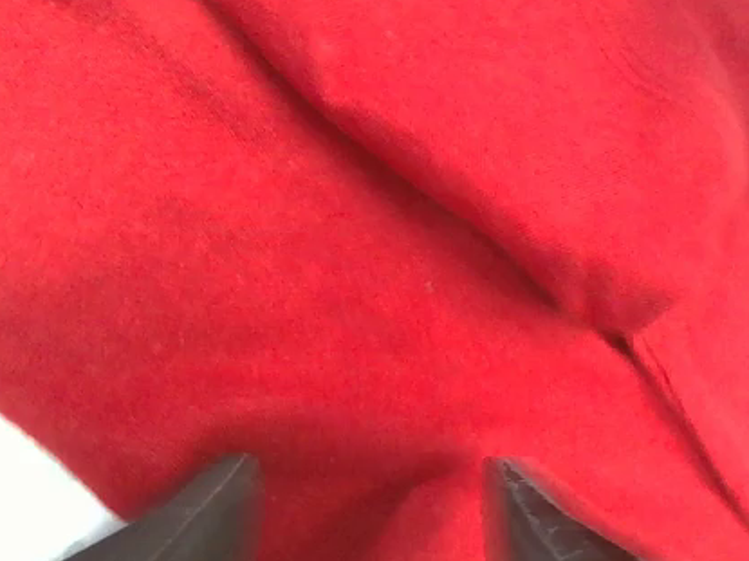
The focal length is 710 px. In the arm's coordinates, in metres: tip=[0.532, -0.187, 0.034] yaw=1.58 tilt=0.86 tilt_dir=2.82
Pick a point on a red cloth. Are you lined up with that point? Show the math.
Red cloth: at (378, 204)
Where the gripper would land if lowered vertically: (350, 459)
Gap right in the image: about 0.007 m
Gap up in the image: about 0.058 m
Image right, in the arm's axes = (cos(yaw), sin(yaw)) = (cos(1.58), sin(1.58)) = (-0.009, 1.000)
Image up, in the arm's axes = (-sin(yaw), cos(yaw)) = (-1.000, -0.009)
Move = gap right * image right + gap up * image up = 0.007 * (-0.009, 1.000) + 0.058 * (-1.000, -0.009) = (-0.058, 0.006) m
Goal = tip + move = (0.532, -0.187) + (-0.058, 0.006) = (0.474, -0.181) m
Length of the move = sqrt((-0.058)^2 + 0.006^2) = 0.058 m
Lined up (within 0.02 m)? 0.058 >= 0.02, so no
